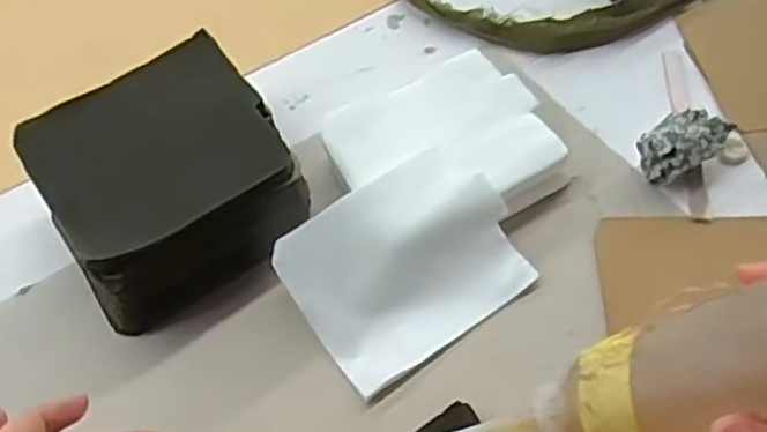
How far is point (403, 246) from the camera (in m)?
0.447
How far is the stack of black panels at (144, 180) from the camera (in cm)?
47.0
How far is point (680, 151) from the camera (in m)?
0.462
